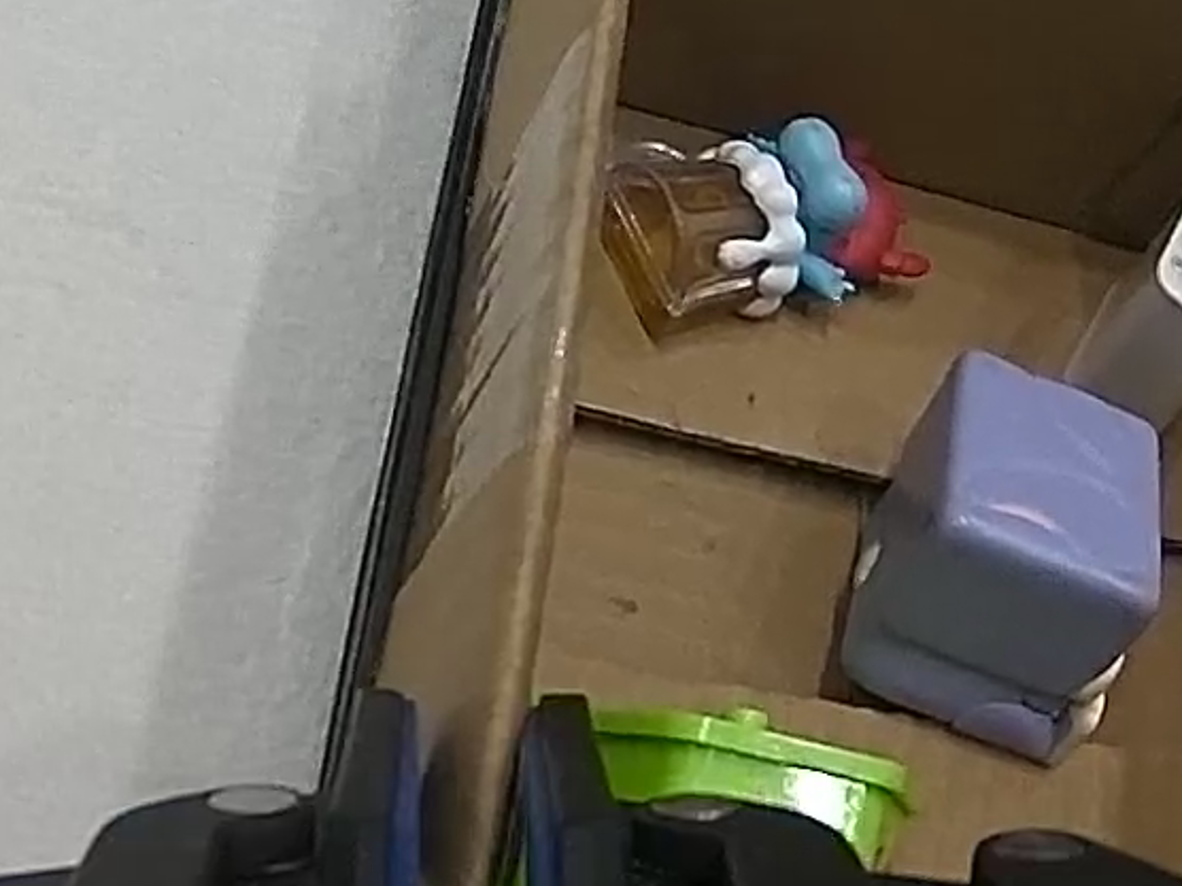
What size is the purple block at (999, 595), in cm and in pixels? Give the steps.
Actual size ≈ 5.6 cm
Opposite edges: (946, 721), (1085, 394)
Size in the image = √((1085 − 946)² + (721 − 394)²) = 355 px
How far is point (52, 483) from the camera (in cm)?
24.9
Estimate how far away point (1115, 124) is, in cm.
27.7
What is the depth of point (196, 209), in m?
0.280
